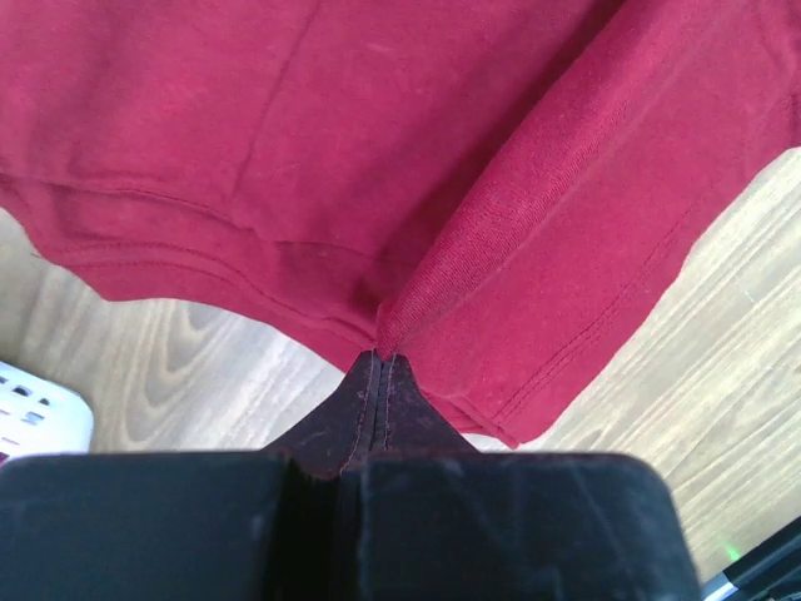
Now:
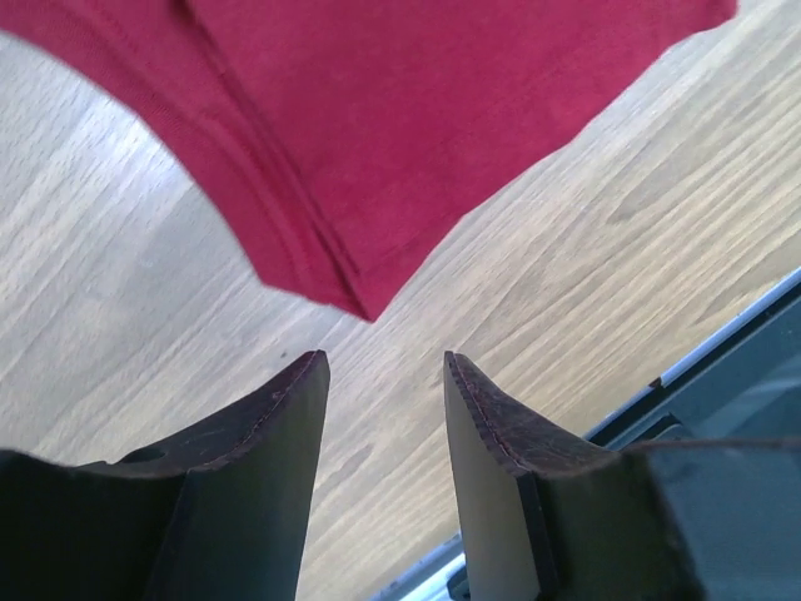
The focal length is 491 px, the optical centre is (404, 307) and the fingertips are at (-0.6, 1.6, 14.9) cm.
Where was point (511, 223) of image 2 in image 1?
[703, 391]
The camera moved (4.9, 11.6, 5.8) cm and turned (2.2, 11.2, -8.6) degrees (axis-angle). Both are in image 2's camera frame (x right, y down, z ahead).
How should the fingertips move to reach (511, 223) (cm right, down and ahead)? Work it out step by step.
Same point in image 1: (703, 391)
Lens distortion: small
With the camera's turn undone = (703, 391) rotated by (-2.2, -11.2, 8.6) degrees = (571, 436)
Shift in y = 436 - 223 = 213 px
Pixels from centre = 436 - 307 = 129 px
Depth = (focal length * move down - pixels from centre * move ahead) / shift = (491 * 11.6 - 129 * 5.8) / 213 = (5695.6 - 748.2) / 213 = 4947.4 / 213 = 23.2 cm
Right of the camera = (x - centre x) * depth / focal length = (511 - 404) * 23.2 / 491 = 5.1 cm
Down from the camera = (y - centre y) * depth / focal length = (223 - 307) * 23.2 / 491 = -4.0 cm
From the fingertips = (right, down, depth) - fingertips = (5.1, -4.0, 23.2) - (-0.6, 1.6, 14.9) = (5.7, -5.6, 8.3) cm
Between the fingers? no
